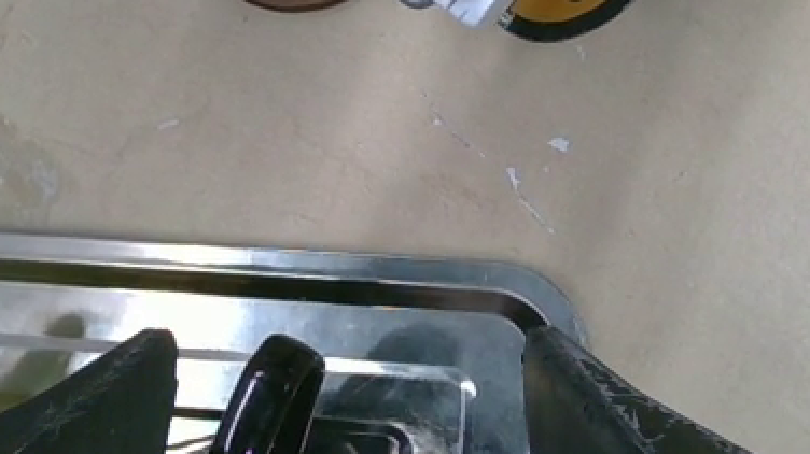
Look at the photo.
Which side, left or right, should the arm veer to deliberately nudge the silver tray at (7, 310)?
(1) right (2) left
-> 2
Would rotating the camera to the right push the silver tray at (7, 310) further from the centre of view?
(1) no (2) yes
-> 2
